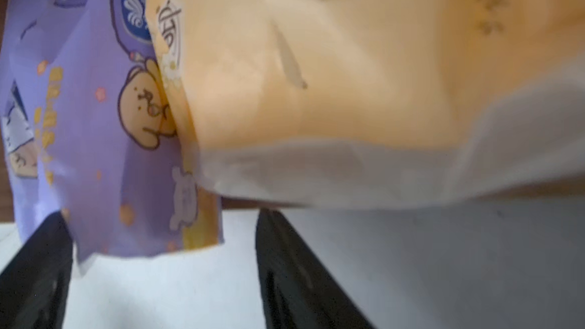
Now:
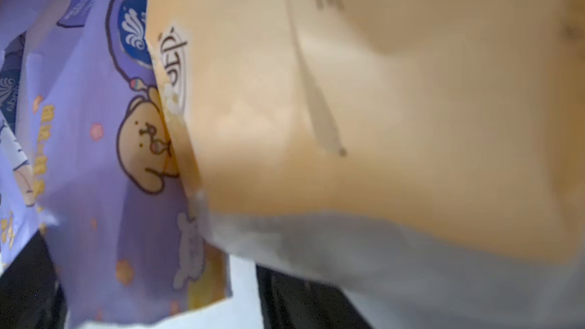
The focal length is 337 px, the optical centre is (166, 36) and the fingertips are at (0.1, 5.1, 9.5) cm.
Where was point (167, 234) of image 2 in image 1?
[163, 184]
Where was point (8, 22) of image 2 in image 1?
[20, 12]
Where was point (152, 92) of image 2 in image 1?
[150, 63]
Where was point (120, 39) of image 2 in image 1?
[122, 15]
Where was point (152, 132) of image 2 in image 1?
[149, 97]
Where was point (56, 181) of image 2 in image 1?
[67, 138]
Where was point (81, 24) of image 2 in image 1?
[82, 3]
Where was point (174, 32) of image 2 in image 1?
[170, 3]
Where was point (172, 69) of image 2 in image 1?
[169, 33]
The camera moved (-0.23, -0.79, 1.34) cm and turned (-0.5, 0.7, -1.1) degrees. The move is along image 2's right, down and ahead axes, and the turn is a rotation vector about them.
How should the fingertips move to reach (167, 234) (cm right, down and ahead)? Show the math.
Match in image 1: (163, 184)
Lens distortion: small
With the camera's turn undone = (163, 184) rotated by (0.5, -0.7, 1.1) degrees = (156, 180)
Shift in y = 180 − 234 = -54 px
Pixels from centre = 180 − 36 = 144 px
Depth = (focal length × move down − pixels from centre × move ahead) ÷ shift = (337 × (-0.79) − 144 × 1.34) ÷ (-54) = (-266.23 − 192.96) ÷ (-54) = -459.19 ÷ (-54) = 8.5 cm
Right of the camera ≈ 0.0 cm
Down from the camera ≈ 4.7 cm
Offset = (right, down, depth) − fingertips = (0.0, 4.7, 8.5) − (0.1, 5.1, 9.5) = (-0.1, -0.4, -1.0) cm
Between the fingers? yes
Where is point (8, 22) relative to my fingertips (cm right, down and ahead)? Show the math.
Match in image 1: (20, 12)
Lens distortion: small
With the camera's turn undone = (20, 12) rotated by (0.5, -0.7, 1.1) degrees = (16, 6)
Shift in y = 6 − 22 = -16 px
Pixels from centre = 6 − 36 = -30 px
Depth = (focal length × move down − pixels from centre × move ahead) ÷ shift = (337 × (-0.79) − (-30) × 1.34) ÷ (-16) = (-266.23 − (-40.2)) ÷ (-16) = -226.03 ÷ (-16) = 14.1 cm
Right of the camera = (x − centre x) × depth ÷ focal length = (8 − 166) × 14.1 ÷ 337 = -6.6 cm
Down from the camera = (y − centre y) × depth ÷ focal length = (22 − 36) × 14.1 ÷ 337 = -0.6 cm
Offset = (right, down, depth) − fingertips = (-6.6, -0.6, 14.1) − (0.1, 5.1, 9.5) = (-6.7, -5.7, 4.6) cm
Between the fingers? no
